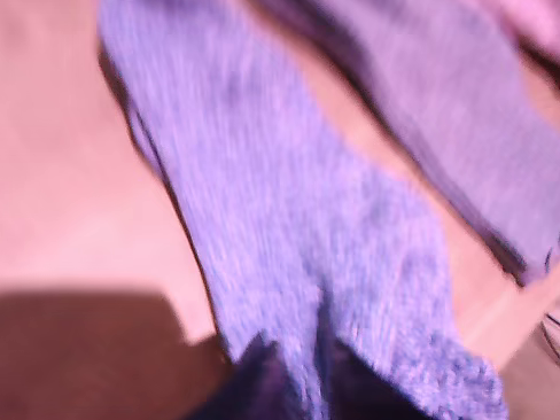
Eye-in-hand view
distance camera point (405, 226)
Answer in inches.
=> ~9 inches
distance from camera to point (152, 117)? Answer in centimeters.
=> ~22 centimeters
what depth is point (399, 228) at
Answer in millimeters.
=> ~232 millimeters
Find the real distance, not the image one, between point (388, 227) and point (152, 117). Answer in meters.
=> ~0.11 meters
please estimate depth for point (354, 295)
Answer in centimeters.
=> ~18 centimeters
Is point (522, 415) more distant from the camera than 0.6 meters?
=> yes
